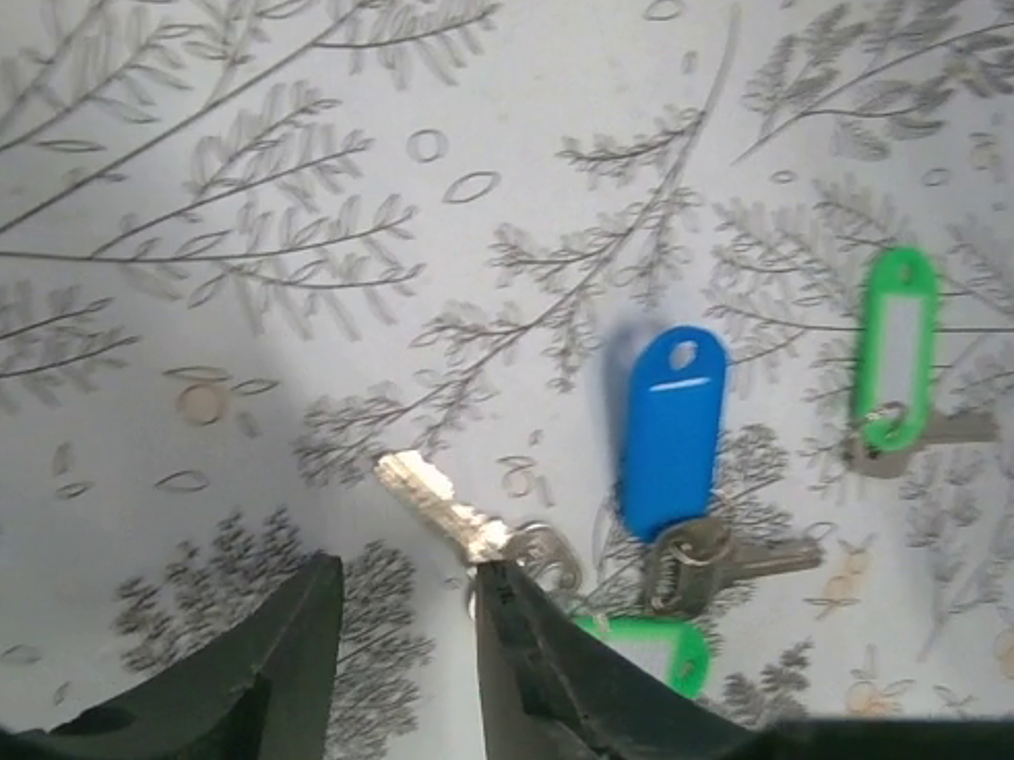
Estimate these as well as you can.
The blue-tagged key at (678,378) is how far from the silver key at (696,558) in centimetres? 4.3
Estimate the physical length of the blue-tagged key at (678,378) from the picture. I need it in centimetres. 4.4
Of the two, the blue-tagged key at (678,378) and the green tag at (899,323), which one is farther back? green tag
